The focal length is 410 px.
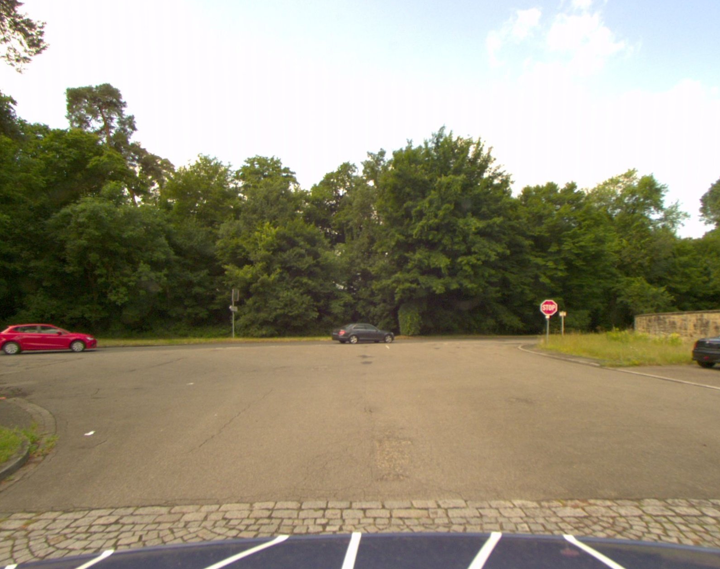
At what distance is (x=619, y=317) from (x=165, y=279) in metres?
55.9

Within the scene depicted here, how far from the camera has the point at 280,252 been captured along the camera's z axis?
1636 inches

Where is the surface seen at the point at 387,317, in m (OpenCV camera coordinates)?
(2.91, 3.51, 43.15)

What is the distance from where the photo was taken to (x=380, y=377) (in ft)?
37.6

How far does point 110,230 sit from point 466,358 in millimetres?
27122

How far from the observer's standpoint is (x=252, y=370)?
13854 mm

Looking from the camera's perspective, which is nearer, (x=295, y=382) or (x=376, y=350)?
(x=295, y=382)

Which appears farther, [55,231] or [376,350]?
[55,231]

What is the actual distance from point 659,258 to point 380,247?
38.2 m

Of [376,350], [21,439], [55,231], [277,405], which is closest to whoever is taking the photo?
[21,439]

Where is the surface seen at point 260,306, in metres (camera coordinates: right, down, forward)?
(-9.13, 2.07, 37.77)

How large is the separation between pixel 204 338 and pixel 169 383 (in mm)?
25442

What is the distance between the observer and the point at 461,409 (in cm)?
745

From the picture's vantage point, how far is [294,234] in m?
39.6

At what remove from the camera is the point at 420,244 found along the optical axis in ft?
127

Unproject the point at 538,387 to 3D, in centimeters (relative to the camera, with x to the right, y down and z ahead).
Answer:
(452, 261, 1029)

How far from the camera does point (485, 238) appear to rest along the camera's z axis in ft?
121

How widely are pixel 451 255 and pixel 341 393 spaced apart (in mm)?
30008

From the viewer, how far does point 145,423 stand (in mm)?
6964

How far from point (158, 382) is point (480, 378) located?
30.5ft

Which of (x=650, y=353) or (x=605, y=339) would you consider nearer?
(x=650, y=353)

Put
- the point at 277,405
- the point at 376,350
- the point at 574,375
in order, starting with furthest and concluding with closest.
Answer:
the point at 376,350
the point at 574,375
the point at 277,405

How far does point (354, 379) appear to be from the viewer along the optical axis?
11.5 metres
